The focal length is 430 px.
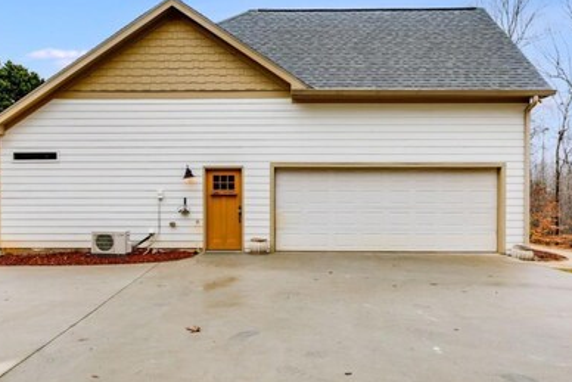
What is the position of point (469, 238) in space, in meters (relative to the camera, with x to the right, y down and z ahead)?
(4.15, 1.07, 10.13)

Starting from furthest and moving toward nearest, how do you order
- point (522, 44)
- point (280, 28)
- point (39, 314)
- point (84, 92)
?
1. point (522, 44)
2. point (280, 28)
3. point (84, 92)
4. point (39, 314)

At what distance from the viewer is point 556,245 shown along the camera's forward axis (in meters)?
19.6

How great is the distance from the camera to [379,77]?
33.0ft

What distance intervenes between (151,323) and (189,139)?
18.8 feet

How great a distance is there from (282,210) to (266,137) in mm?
1706

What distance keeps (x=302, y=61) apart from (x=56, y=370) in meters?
9.01

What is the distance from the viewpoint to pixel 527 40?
21.6m

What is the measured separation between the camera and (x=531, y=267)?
8.58 meters

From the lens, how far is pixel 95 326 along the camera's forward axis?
463 cm

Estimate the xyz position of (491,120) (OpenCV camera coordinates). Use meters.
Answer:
(4.57, -1.59, 9.98)

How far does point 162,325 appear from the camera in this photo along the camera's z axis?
4719 millimetres

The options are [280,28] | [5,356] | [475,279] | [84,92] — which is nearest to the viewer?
[5,356]

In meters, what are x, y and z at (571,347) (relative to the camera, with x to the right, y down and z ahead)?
(2.71, 1.49, 4.30)

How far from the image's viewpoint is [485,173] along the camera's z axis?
10148mm

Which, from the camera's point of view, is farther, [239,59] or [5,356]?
[239,59]

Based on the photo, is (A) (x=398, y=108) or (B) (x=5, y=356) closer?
(B) (x=5, y=356)

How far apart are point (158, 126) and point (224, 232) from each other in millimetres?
2866

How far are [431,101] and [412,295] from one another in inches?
208

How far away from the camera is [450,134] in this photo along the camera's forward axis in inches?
393

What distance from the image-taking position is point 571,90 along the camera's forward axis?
20415 millimetres

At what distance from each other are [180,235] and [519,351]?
23.9 feet

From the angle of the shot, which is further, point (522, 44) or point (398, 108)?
point (522, 44)
